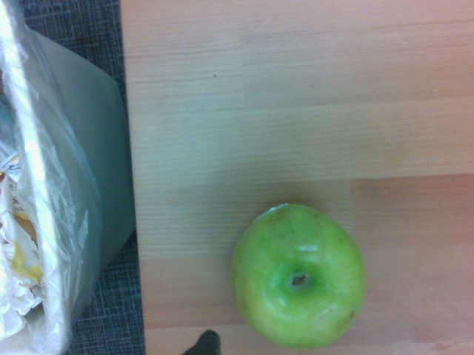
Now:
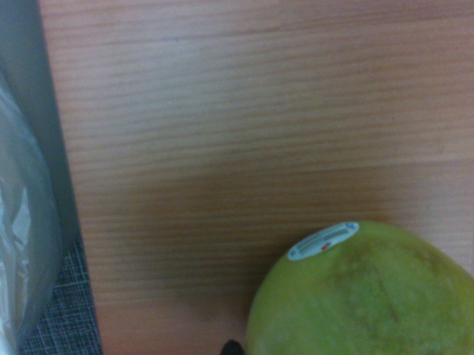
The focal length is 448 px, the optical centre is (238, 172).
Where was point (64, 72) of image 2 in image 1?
[135, 128]
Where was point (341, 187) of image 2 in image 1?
[278, 192]
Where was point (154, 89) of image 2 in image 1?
[180, 137]
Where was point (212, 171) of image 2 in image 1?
[208, 182]
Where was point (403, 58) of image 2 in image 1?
[307, 124]
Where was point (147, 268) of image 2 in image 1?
[170, 237]
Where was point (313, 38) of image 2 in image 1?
[261, 114]
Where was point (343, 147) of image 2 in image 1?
[278, 170]
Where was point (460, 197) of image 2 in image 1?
[343, 200]
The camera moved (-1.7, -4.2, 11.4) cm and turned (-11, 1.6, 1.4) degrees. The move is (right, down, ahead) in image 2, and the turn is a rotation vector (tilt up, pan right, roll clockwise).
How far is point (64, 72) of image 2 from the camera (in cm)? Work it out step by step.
Match in image 1: (135, 128)
Lens distortion: small
Without the rotation = (135, 128) rotated by (11, -1.6, -1.4) degrees = (115, 41)
Shift in x = 115 - 64 = 51 px
Pixels from centre = 115 - 238 = -123 px
Depth = (focal length · move right - pixels from centre · move ahead) / shift = (448 · (-1.7) - (-123) · 11.4) / 51 = (-761.6 - (-1402.2)) / 51 = 640.6 / 51 = 12.6 cm
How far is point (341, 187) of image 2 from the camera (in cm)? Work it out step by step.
Match in image 1: (278, 192)
Lens distortion: small
Without the rotation = (278, 192) rotated by (11, -1.6, -1.4) degrees = (265, 105)
Shift in y = 105 - 187 = -82 px
Pixels from centre = 105 - 172 = -67 px
Depth = (focal length · move down - pixels from centre · move ahead) / shift = (448 · (-4.2) - (-67) · 11.4) / (-82) = (-1881.6 - (-763.8)) / (-82) = -1117.8 / (-82) = 13.6 cm
